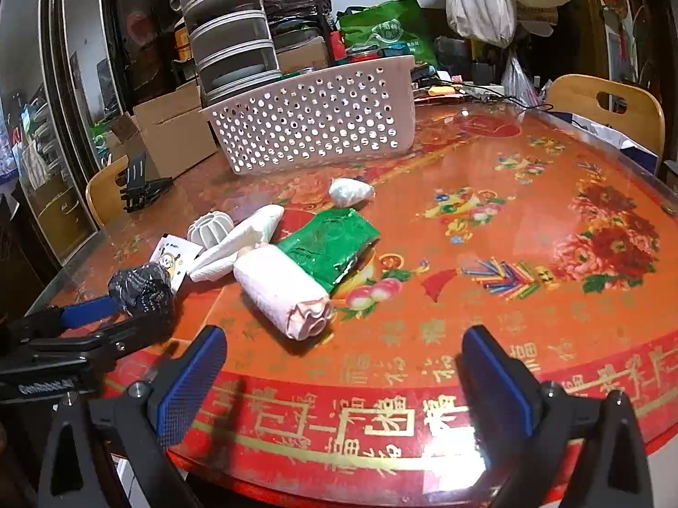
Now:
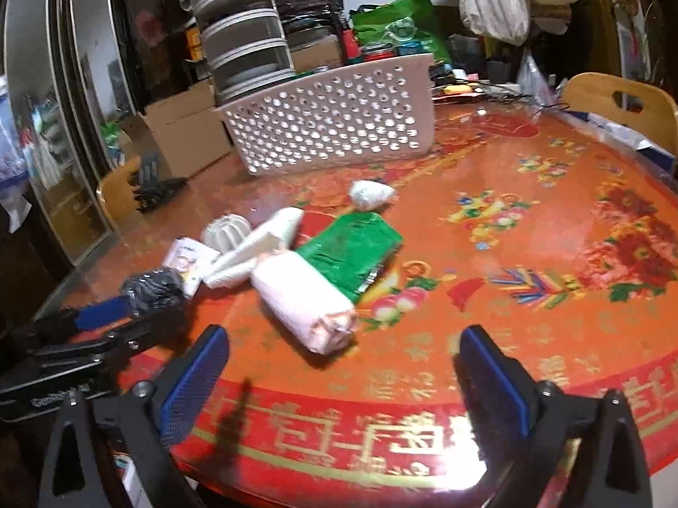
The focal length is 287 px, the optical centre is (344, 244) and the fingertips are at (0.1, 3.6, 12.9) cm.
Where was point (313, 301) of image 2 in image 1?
[291, 291]
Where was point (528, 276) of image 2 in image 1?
[501, 267]
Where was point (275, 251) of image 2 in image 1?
[257, 245]
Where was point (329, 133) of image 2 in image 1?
[311, 133]
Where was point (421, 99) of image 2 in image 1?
[402, 100]
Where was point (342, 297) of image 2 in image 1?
[319, 287]
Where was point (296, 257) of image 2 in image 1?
[276, 251]
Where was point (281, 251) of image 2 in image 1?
[262, 245]
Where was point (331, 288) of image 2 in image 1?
[309, 279]
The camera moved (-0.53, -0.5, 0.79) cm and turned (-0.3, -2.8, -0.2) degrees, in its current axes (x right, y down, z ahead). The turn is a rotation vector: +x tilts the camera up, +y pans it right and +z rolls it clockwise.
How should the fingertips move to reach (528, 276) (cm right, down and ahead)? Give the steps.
Same point in image 1: (501, 267)
Lens distortion: too large to triangulate
Depth ≈ 14.4 cm
Right of the camera ≈ 10.9 cm
Down from the camera ≈ 1.9 cm
Offset = (right, down, depth) − fingertips = (10.9, 1.9, 14.4) − (0.1, 3.6, 12.9) = (10.8, -1.7, 1.5) cm
Between the fingers? no
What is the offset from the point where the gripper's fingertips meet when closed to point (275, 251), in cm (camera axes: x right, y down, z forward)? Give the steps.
Same point in image 1: (257, 245)
Lens distortion: small
Corrected for the turn = (257, 245) rotated by (0.3, 2.8, 0.2) degrees = (272, 243)
Disparity in y = 243 − 251 = -8 px, too small to triangulate
Depth ≈ 18.2 cm
Right of the camera = (x − centre x) × depth / focal length = (275 − 344) × 18.2 / 287 = -4.4 cm
Down from the camera = (y − centre y) × depth / focal length = (251 − 244) × 18.2 / 287 = 0.4 cm
Offset = (right, down, depth) − fingertips = (-4.4, 0.4, 18.2) − (0.1, 3.6, 12.9) = (-4.5, -3.2, 5.3) cm
Between the fingers? no
